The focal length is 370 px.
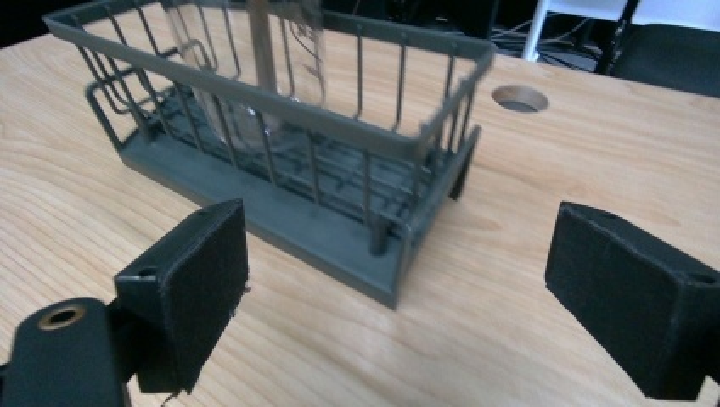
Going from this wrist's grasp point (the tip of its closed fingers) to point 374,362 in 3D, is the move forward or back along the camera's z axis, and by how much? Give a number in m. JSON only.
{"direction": "forward", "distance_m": 0.059}

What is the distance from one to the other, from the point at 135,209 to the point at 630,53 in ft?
3.10

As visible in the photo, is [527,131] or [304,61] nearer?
[304,61]

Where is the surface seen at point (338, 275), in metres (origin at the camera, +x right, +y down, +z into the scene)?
(-0.011, 0.039, 0.199)

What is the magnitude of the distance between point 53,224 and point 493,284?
27.2cm

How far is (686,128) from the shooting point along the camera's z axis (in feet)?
0.99

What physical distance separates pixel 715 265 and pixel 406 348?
18.4 cm

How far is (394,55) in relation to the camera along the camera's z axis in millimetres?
403

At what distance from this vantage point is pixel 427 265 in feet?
0.69

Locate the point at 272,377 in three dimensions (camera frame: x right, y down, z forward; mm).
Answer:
(-39, 79, 167)

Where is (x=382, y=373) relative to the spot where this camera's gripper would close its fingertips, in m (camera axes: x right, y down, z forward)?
(0.002, 0.071, 0.055)

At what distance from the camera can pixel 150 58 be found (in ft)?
0.58

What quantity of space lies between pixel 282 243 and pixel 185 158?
0.10 meters

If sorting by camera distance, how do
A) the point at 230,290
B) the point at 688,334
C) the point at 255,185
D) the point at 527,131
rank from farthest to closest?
the point at 527,131 → the point at 255,185 → the point at 230,290 → the point at 688,334

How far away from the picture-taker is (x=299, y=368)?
0.17 metres

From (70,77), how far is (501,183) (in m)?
0.43

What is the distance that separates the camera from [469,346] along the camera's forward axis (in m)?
0.18

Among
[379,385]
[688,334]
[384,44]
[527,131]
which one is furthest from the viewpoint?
[384,44]

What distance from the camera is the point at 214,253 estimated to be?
0.249 ft

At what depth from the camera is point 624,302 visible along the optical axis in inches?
2.76

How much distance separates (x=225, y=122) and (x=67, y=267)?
12.6 cm

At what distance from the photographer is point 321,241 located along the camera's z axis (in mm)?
203

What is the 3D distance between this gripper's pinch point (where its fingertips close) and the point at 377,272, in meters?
0.08

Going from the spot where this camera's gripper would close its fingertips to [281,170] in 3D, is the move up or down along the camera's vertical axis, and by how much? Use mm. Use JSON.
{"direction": "up", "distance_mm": 26}

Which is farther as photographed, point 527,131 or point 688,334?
point 527,131

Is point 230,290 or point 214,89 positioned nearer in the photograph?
point 230,290

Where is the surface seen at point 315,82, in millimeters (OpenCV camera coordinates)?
(-24, -66, 201)
